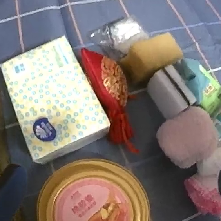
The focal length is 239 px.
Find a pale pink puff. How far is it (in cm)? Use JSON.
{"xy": [186, 139], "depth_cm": 25.5}
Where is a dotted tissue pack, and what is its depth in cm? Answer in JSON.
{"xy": [52, 102], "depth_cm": 25.2}
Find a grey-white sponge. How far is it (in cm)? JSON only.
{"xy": [170, 92], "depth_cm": 27.8}
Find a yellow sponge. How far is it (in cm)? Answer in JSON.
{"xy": [153, 55], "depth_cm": 29.2}
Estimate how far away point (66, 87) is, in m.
0.260
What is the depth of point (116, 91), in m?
0.276
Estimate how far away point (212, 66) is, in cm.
36.6
